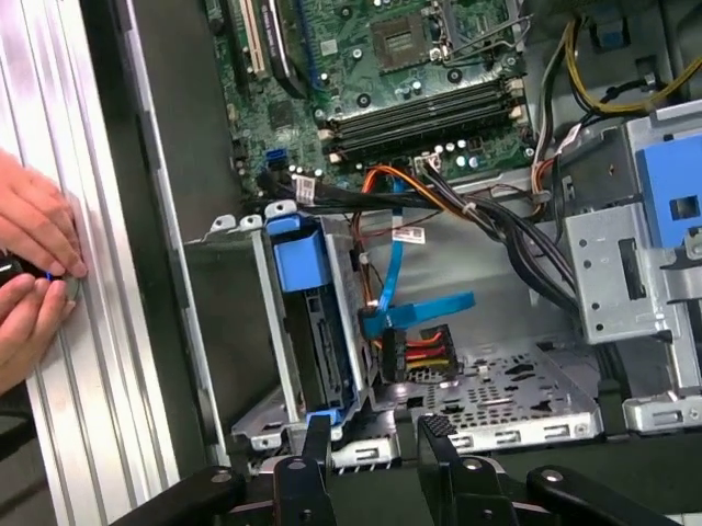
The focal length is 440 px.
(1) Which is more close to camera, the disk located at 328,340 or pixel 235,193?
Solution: The nearer one is the disk located at 328,340.
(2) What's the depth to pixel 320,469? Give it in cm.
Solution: 11.6 centimetres, roughly.
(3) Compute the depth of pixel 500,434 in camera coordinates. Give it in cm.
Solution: Roughly 20.7 centimetres from the viewpoint.
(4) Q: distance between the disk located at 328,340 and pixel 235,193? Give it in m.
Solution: Just about 0.177 metres.
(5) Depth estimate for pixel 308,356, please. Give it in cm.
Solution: About 23.9 centimetres from the camera.
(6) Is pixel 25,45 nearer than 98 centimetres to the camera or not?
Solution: yes
